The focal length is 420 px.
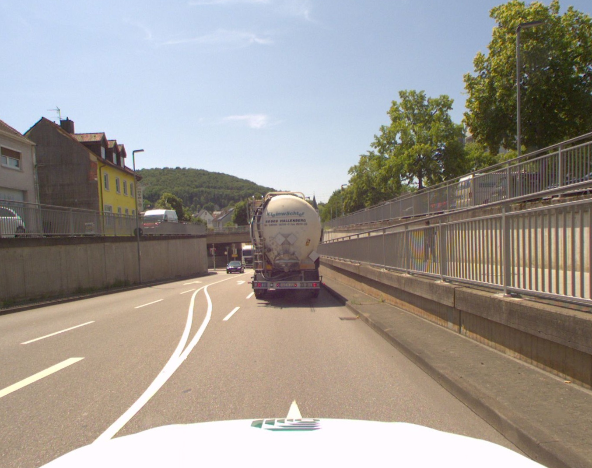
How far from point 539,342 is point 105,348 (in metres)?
6.61

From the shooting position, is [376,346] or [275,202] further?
[275,202]

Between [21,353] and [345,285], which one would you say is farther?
[345,285]

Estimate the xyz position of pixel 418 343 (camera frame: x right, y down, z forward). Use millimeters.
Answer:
(1957, 1735, 6787)

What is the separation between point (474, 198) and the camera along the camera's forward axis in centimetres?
1518

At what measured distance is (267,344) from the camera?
7.45 m

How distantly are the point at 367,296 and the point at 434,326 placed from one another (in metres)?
6.68

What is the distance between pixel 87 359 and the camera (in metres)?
6.40

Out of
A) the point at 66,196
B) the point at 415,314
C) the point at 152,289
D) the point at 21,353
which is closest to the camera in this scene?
the point at 21,353

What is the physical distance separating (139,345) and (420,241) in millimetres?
6313

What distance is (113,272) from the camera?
2306 cm

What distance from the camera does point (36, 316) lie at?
1183cm

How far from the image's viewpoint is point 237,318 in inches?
432

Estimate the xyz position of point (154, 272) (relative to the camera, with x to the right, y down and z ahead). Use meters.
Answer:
(-10.23, 2.79, 30.12)

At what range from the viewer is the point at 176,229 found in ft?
122

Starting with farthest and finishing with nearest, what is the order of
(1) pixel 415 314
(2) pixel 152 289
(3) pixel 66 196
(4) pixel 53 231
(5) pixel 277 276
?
(3) pixel 66 196
(2) pixel 152 289
(4) pixel 53 231
(5) pixel 277 276
(1) pixel 415 314

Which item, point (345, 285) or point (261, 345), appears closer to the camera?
point (261, 345)

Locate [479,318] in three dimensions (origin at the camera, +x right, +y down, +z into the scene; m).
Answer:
(2.83, 1.30, 6.61)

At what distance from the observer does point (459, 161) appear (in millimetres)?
28774

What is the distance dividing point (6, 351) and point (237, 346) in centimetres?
397

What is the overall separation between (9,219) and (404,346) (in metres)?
16.3

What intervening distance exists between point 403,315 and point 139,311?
25.7 feet

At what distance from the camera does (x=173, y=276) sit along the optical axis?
35267 mm
